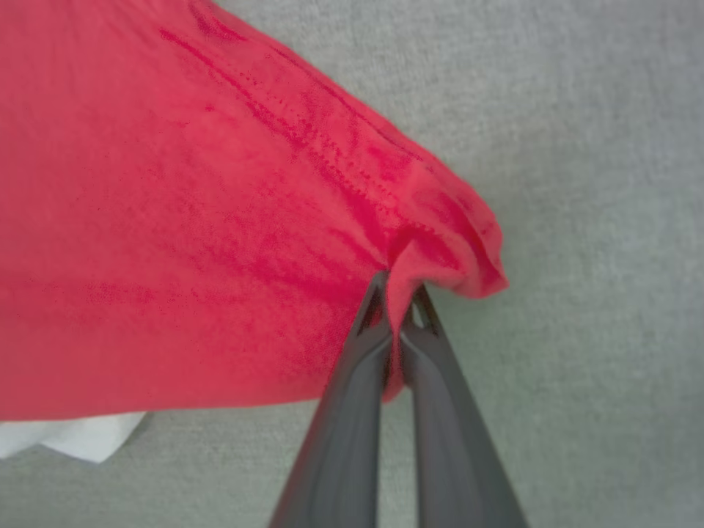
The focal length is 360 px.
Which one is more distant from the lens: the point at (100, 125) or the point at (620, 356)? Answer in a sentence. -> Of the pair the point at (100, 125) and the point at (620, 356), the one farther out is the point at (100, 125).
Which is the closer of the two, the point at (168, 326) or the point at (595, 439)? Answer in a sentence. -> Measured from the camera, the closer of the point at (168, 326) and the point at (595, 439) is the point at (595, 439).
Tell me the distance from the camera to the point at (510, 444). Use mm. Roughly is fine. Answer in a sentence. -> The range from the camera to the point at (510, 444) is 110 millimeters.
i need the depth for the point at (323, 248)
Use mm. Roughly is fine. Answer in a sentence. -> The distance from the camera to the point at (323, 248) comes out to 117 millimeters.
Distance of the point at (105, 89) from camera < 70 millimeters? True or false? -> false
Now find how far the point at (510, 444) is from the point at (620, 356). Use mm. Roughly is fine. Answer in a sentence. -> The actual distance between the point at (620, 356) and the point at (510, 444) is close to 44 millimeters.
